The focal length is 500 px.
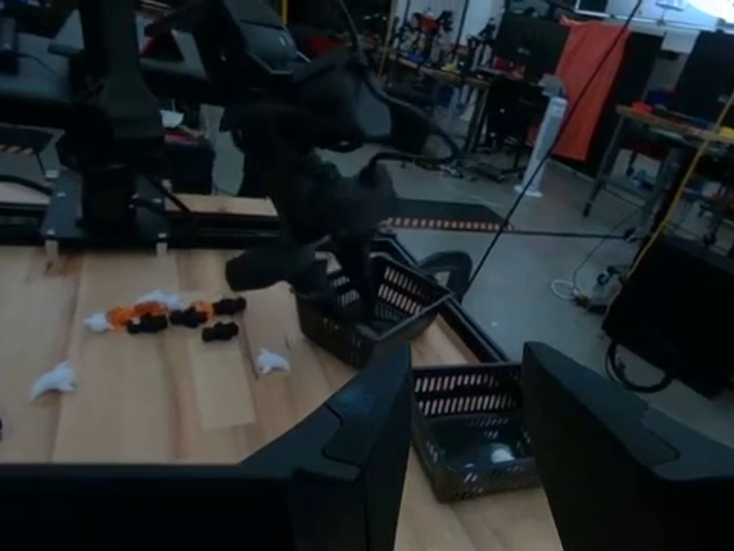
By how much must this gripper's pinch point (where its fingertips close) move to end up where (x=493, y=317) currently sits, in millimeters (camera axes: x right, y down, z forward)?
(584, 182, 2216)

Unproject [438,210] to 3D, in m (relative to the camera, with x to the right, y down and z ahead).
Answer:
(0.511, -0.459, 3.488)

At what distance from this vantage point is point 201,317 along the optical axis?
20.04 inches

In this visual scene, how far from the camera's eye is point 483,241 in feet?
10.421

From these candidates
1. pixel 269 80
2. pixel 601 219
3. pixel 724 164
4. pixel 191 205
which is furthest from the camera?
pixel 601 219

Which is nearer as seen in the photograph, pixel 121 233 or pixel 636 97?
pixel 121 233

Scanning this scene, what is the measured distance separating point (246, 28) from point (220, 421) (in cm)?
32.2

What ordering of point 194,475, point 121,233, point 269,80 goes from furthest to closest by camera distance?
point 121,233 > point 269,80 > point 194,475

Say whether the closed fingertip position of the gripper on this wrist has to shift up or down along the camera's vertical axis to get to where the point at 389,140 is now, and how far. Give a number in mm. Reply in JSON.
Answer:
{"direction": "up", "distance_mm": 136}

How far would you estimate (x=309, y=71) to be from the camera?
1.335 feet

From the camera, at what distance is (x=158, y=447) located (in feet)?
1.225

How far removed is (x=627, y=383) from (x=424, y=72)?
3601mm

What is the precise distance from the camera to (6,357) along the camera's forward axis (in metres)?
0.428

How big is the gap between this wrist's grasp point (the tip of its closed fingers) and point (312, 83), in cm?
34.5

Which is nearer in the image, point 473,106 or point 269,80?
point 269,80

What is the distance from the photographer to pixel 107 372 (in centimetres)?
43.1

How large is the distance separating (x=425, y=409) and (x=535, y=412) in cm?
35.8

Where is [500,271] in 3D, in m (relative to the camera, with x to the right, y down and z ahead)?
(0.779, -0.021, 2.815)

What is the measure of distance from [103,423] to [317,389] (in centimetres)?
16.7

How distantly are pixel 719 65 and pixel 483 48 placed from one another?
260.6 cm

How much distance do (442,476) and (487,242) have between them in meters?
2.909

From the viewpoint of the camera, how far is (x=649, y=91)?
14.210ft

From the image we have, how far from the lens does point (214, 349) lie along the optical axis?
48.2 cm

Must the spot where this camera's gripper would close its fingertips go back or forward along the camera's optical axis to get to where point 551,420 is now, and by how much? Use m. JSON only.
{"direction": "back", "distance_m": 0.023}

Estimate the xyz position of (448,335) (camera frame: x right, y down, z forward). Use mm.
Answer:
(97, 71, 573)

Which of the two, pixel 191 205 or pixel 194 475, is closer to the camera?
pixel 194 475

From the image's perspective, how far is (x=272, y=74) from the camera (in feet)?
1.349
